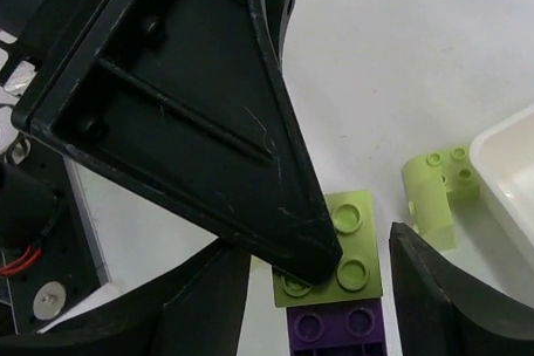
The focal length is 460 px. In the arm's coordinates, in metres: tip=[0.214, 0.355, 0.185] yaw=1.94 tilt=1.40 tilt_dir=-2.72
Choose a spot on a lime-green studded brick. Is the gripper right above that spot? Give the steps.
Lime-green studded brick: at (355, 280)
Spot straight below the gripper: (319, 235)
Gap right in the picture ≈ 0.012 m
Gap up in the picture ≈ -0.018 m
Picture right, in the arm's axes = (cos(yaw), sin(yaw)) = (cos(1.94), sin(1.94)) = (-0.361, 0.933)
Picture up, in the arm's axes = (-sin(yaw), cos(yaw)) = (-0.933, -0.361)
Move = gap right × picture right + gap up × picture up = 0.012 × (-0.361, 0.933) + (-0.018) × (-0.933, -0.361) = (0.012, 0.018) m
Goal = tip + move = (0.214, 0.355) + (0.012, 0.018) = (0.226, 0.373) m
Distance to move = √(0.012² + 0.018²) = 0.022 m
Lined up (within 0.02 m)? 0.022 ≥ 0.02, so no
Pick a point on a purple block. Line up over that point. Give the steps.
Purple block: at (337, 339)
Spot straight below the gripper: (319, 235)
Gap right in the picture ≈ 0.005 m
Gap up in the picture ≈ -0.032 m
Picture right, in the arm's axes = (cos(yaw), sin(yaw)) = (cos(1.94), sin(1.94)) = (-0.361, 0.933)
Picture up, in the arm's axes = (-sin(yaw), cos(yaw)) = (-0.933, -0.361)
Move = gap right × picture right + gap up × picture up = 0.005 × (-0.361, 0.933) + (-0.032) × (-0.933, -0.361) = (0.028, 0.016) m
Goal = tip + move = (0.214, 0.355) + (0.028, 0.016) = (0.242, 0.371) m
Distance to move = √(0.028² + 0.016²) = 0.032 m
Lined up before the move (within 0.02 m)? 0.032 ≥ 0.02, so no
